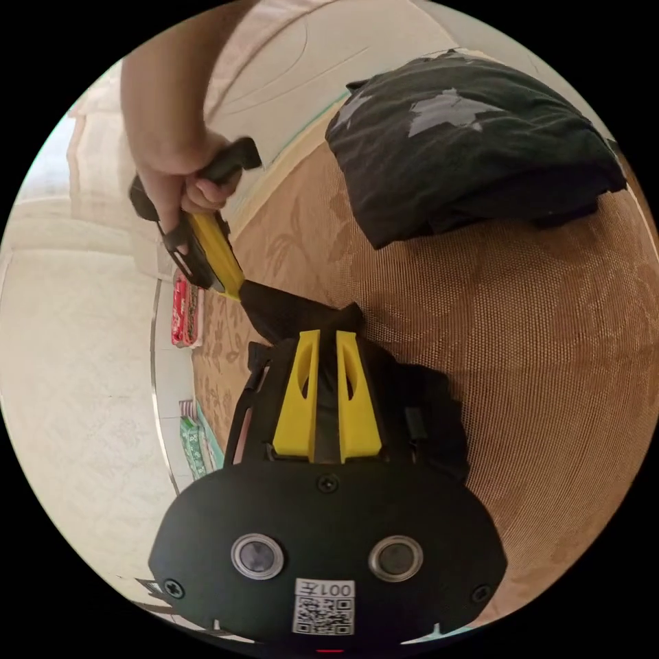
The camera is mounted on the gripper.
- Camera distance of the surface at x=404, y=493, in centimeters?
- The depth is 4.3 cm.
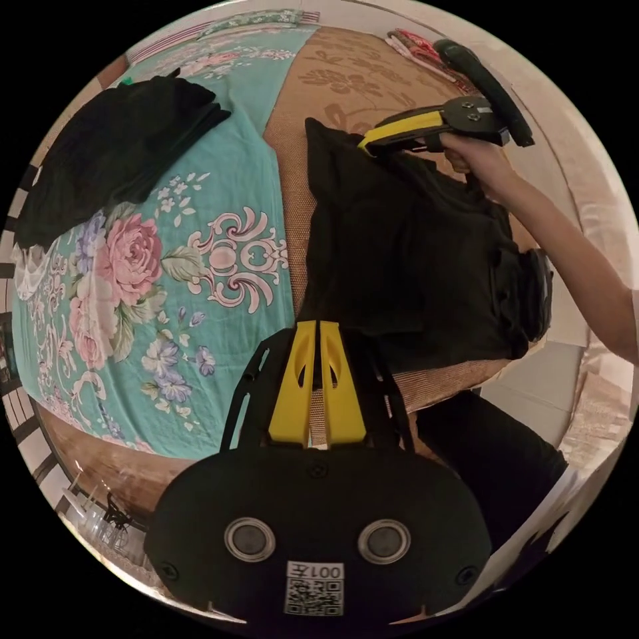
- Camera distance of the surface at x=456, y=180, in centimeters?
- The depth is 27.3 cm.
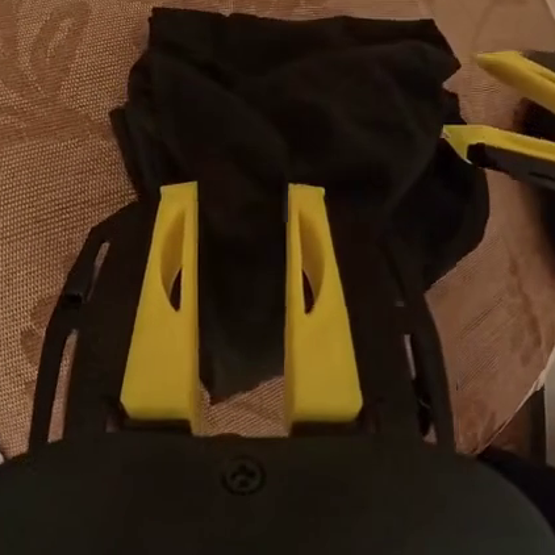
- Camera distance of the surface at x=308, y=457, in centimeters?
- The depth is 5.8 cm.
